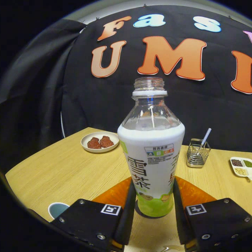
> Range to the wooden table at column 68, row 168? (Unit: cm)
37.4 cm
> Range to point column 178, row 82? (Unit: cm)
48.2 cm
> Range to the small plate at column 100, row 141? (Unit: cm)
56.5 cm
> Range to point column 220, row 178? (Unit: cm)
25.6 cm
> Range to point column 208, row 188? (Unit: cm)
22.8 cm
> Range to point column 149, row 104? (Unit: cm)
8.8 cm
